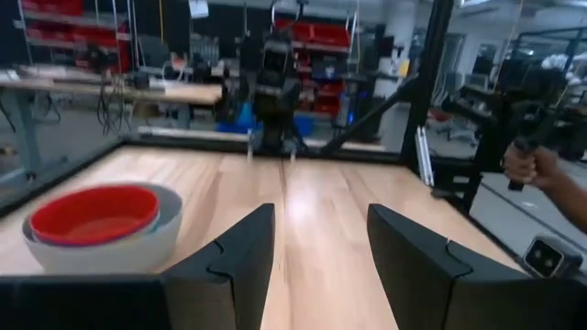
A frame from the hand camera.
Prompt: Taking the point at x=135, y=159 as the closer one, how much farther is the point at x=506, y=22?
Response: My estimate is 139.7 inches.

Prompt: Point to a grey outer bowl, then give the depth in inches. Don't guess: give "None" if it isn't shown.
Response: x=109, y=247, 11.1 inches

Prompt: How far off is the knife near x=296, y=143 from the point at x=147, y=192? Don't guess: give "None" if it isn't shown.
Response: None

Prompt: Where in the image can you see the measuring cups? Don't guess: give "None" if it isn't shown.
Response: None

